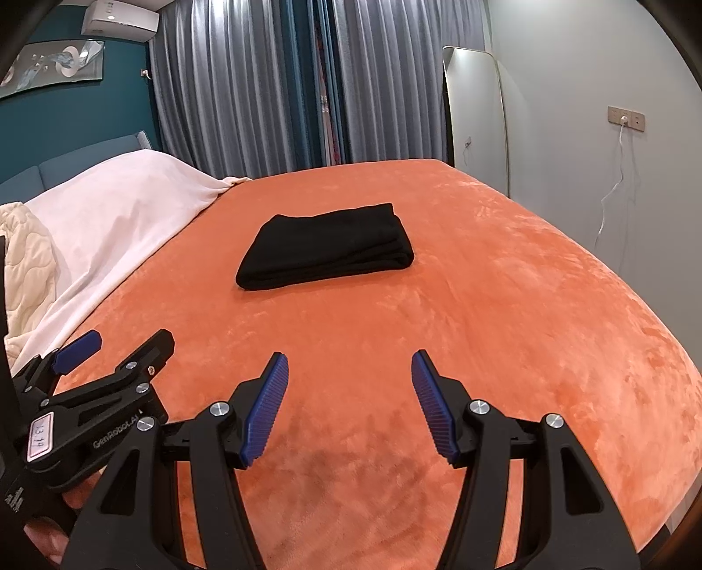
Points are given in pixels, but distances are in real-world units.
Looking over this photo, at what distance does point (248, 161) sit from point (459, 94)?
248.0 centimetres

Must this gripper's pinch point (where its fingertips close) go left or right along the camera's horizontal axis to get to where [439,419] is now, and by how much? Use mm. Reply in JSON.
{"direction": "right", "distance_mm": 29}

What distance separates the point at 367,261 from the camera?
0.44 meters

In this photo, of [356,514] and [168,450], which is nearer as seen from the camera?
[168,450]

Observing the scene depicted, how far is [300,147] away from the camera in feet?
6.09

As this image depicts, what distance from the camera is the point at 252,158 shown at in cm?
190.7

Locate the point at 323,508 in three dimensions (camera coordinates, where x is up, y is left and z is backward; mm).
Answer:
(-175, 21, -158)

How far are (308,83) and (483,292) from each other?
6.582ft

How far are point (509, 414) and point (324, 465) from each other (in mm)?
176

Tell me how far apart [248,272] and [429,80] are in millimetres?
2066

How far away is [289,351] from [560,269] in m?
0.47

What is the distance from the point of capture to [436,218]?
0.62m

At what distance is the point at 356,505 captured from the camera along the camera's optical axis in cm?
15.9

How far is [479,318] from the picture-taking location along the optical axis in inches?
12.54

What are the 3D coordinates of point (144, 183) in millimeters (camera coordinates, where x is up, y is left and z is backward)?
(371, 754, -731)

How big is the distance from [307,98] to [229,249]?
65.38 inches

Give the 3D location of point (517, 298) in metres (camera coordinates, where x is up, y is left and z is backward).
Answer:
(-0.019, -0.241, -0.339)

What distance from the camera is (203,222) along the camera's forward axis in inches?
34.58

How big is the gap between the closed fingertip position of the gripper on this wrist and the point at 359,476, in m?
0.13

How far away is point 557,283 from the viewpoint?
13.88 inches

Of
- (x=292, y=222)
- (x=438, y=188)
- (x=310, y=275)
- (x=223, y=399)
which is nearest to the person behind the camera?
(x=223, y=399)

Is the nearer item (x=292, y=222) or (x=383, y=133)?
(x=292, y=222)

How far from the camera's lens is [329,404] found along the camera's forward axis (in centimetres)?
24.8

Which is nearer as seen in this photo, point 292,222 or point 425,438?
point 425,438

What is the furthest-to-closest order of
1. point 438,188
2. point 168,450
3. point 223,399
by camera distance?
point 438,188 → point 223,399 → point 168,450

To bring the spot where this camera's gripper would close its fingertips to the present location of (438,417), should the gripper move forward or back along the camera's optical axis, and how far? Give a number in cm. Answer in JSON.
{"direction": "back", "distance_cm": 4.7}

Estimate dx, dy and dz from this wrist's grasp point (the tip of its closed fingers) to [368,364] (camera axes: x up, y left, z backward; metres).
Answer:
(-0.049, -0.019, -0.156)
